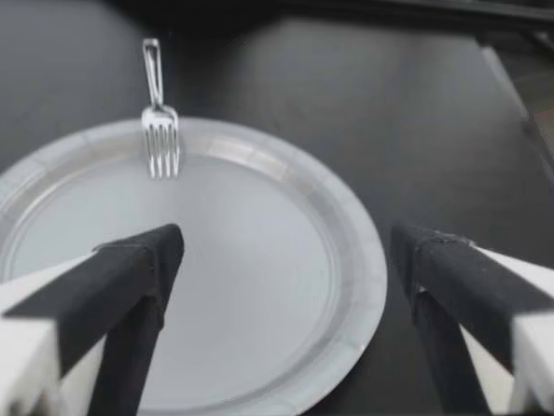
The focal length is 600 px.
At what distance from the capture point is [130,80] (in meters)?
0.511

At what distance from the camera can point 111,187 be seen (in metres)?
0.415

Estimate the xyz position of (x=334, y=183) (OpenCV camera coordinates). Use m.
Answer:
(0.042, -0.018, 0.436)

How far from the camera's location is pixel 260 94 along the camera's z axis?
0.521m

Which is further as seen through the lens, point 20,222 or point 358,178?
point 358,178

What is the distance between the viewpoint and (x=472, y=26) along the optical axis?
0.667m

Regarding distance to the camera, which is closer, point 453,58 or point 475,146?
point 475,146

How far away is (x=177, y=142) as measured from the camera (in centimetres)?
44.6

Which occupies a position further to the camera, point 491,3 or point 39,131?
point 491,3

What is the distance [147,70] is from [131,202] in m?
0.161

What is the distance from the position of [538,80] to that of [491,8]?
0.396ft

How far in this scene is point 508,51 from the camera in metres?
0.638

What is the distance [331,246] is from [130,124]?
0.177 m

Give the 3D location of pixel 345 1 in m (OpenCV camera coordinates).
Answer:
(0.075, -0.226, 0.648)

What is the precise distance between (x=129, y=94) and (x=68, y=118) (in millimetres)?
56

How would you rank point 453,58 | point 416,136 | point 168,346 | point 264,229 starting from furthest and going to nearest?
point 453,58 → point 416,136 → point 264,229 → point 168,346

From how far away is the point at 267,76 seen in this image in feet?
1.777

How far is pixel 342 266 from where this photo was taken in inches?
15.37

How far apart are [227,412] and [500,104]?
40.4 cm

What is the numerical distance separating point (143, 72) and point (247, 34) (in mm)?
124

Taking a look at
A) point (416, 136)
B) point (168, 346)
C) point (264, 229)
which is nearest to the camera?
point (168, 346)

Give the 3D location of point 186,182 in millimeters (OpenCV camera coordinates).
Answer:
(-65, -18, 427)

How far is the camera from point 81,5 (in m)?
0.592
